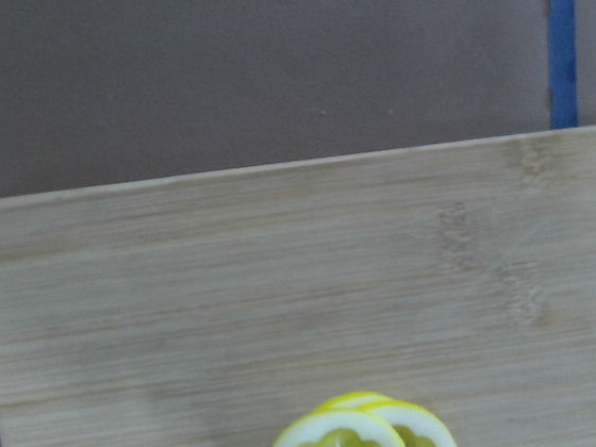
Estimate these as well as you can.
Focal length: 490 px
<question>How far is the point at <7, 241> from me, looking through this camera, in cm?</question>
<answer>About 16.1 cm.</answer>
<question>For this image, determine the depth of the point at <43, 233>. Answer in cm.</question>
<answer>About 16.1 cm.</answer>
<question>Give the depth of the point at <404, 266> relative to the camera. Answer in cm.</question>
<answer>About 17.1 cm.</answer>
<question>I need to know if the point at <183, 121> is closer than 40 cm to the camera.</question>
<answer>Yes.</answer>
<question>Looking at this photo, what's the depth of the point at <313, 348>, in cm?</question>
<answer>About 17.2 cm.</answer>
